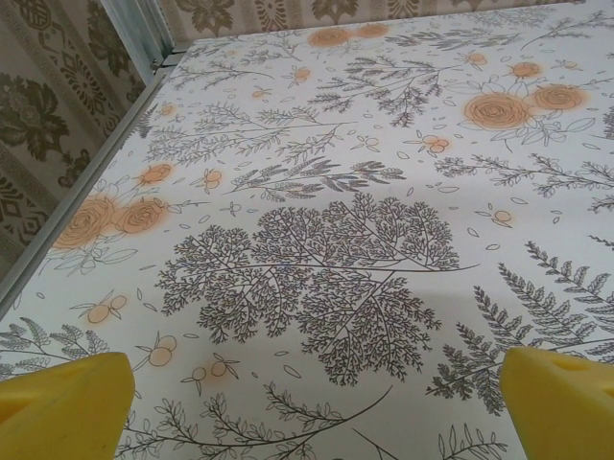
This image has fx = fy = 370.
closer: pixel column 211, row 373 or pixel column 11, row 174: Pixel column 211, row 373
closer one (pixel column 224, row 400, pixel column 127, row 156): Pixel column 224, row 400
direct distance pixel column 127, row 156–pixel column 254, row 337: 188 mm
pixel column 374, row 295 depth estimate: 176 mm
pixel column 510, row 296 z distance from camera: 166 mm
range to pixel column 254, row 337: 173 mm
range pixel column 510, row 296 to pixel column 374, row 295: 60 mm
